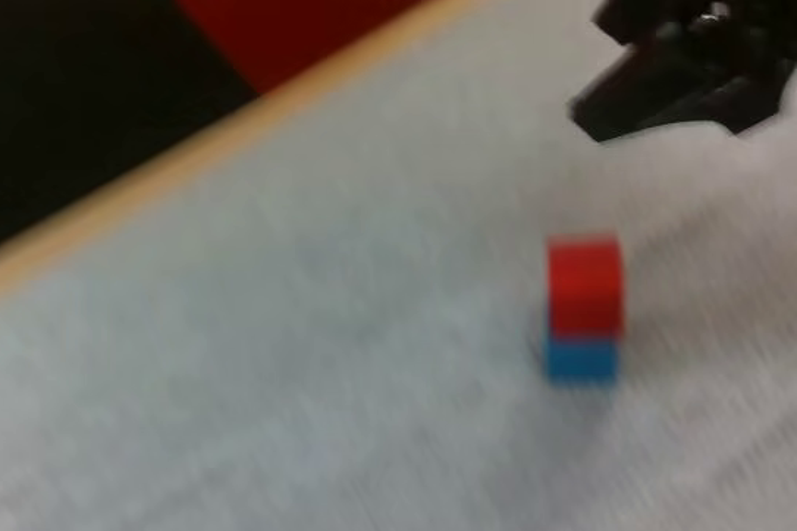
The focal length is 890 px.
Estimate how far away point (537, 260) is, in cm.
60.2
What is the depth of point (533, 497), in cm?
49.7
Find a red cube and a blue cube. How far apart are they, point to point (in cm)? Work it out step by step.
Red cube: at (584, 286), depth: about 48.8 cm
Blue cube: at (583, 358), depth: about 51.7 cm
Difference in the image plane: about 4.0 cm
Depth difference = 51.7 - 48.8 = 2.9 cm
Straight-line distance = sqrt(difference in the image plane^2 + depth difference^2) = sqrt(4.0^2 + 2.9^2) = 4.9 cm
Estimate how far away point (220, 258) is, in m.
0.67
